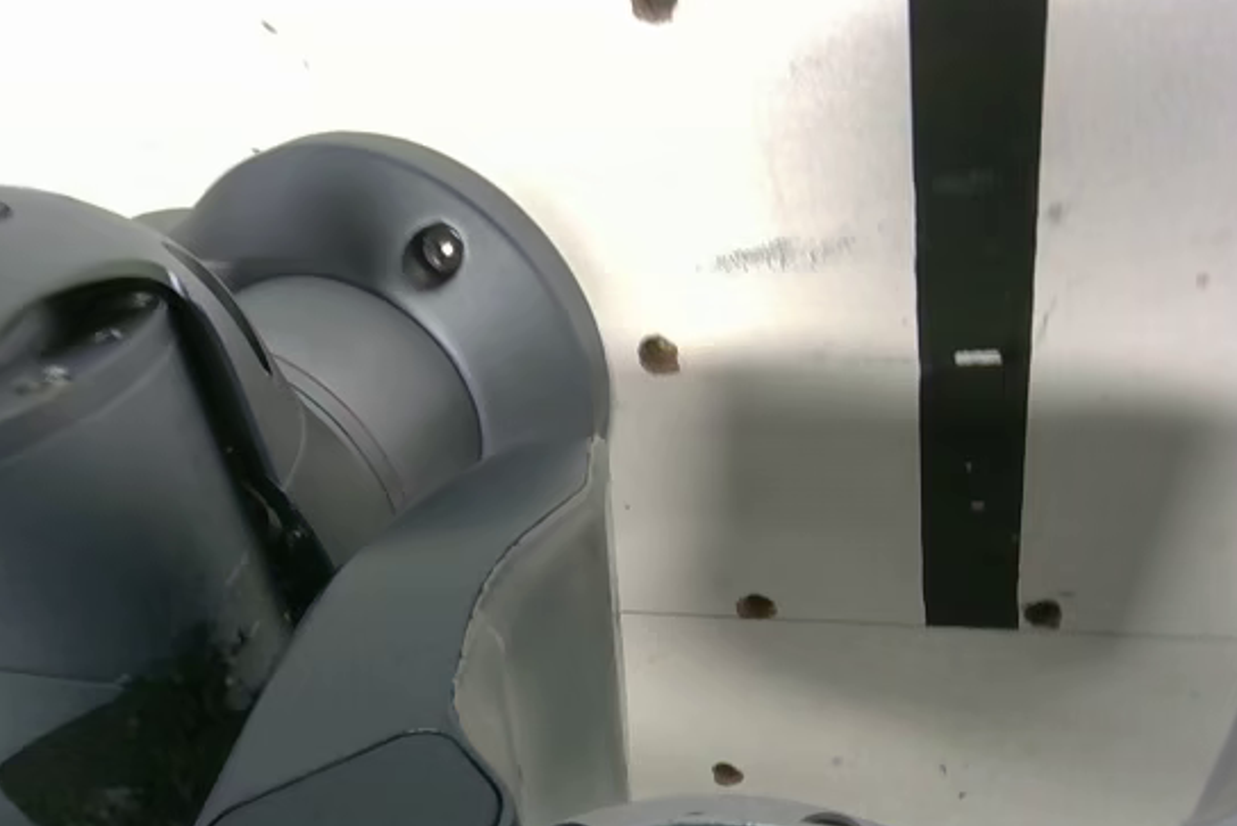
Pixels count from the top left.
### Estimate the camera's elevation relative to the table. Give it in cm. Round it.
It's 17 cm up.

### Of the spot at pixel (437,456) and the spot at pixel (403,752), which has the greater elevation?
The spot at pixel (403,752) is higher.

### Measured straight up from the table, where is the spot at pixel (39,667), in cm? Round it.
It's 12 cm up.

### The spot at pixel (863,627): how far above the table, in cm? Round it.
It's 0 cm up.

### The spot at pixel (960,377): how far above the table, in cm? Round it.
Its height is 0 cm.

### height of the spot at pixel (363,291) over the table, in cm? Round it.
Its height is 2 cm.

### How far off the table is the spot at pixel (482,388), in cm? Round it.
It's 2 cm up.

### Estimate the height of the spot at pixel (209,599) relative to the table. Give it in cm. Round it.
It's 10 cm up.

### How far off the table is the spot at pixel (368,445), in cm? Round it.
Its height is 5 cm.

